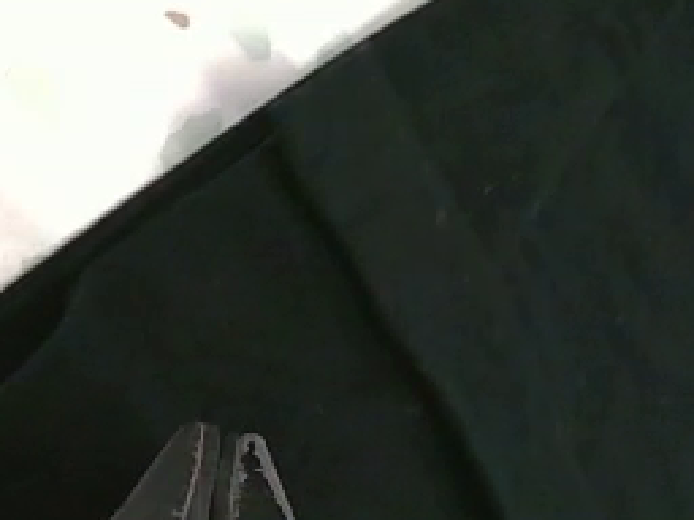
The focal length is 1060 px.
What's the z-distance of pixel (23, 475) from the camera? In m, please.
0.164 m
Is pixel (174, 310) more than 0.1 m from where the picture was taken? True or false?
True
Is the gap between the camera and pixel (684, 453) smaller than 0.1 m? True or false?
False
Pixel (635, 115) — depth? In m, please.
0.254 m
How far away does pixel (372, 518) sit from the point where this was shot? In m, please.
0.201 m
